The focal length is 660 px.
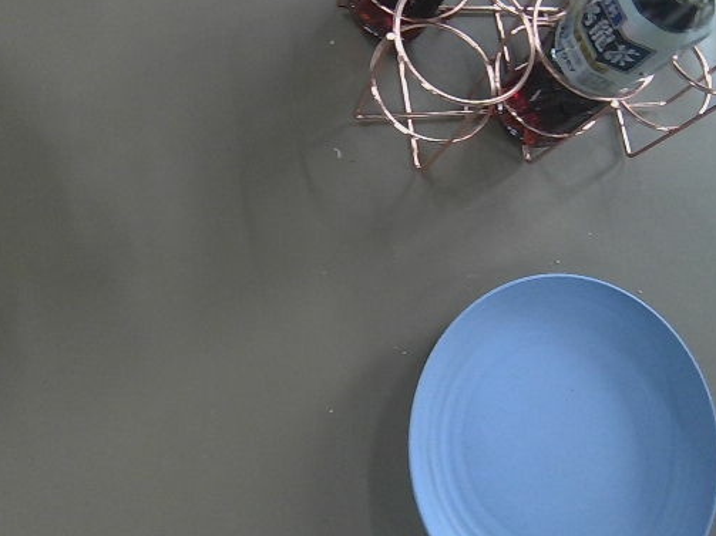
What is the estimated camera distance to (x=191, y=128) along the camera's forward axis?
449mm

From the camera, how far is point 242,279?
43.6 cm

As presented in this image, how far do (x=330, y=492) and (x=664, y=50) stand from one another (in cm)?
32.4

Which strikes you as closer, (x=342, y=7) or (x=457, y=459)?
(x=457, y=459)

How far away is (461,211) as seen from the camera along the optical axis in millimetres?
480

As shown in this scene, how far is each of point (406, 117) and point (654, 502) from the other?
1.058ft

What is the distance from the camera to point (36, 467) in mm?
390

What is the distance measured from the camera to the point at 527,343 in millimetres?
467

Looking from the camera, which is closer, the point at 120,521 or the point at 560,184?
the point at 120,521

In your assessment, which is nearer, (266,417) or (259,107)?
(266,417)

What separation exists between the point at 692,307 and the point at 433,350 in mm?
226

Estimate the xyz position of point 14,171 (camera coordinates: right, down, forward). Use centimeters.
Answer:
(-21.4, -6.1, 42.0)

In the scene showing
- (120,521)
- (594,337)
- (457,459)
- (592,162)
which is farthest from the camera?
(592,162)

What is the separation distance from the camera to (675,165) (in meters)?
0.53

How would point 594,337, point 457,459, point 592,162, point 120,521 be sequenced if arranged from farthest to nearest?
point 592,162, point 594,337, point 457,459, point 120,521

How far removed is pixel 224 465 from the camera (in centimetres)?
41.2

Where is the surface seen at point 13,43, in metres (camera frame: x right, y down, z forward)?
(-0.225, -0.147, 0.435)

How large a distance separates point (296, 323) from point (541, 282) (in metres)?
0.17

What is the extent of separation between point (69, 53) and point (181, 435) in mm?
261

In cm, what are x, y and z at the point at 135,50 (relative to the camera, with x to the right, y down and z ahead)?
(-15.1, -14.8, 45.2)

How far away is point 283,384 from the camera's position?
42.9 cm

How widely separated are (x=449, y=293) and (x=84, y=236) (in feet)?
0.80

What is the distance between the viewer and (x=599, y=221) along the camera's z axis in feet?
1.65
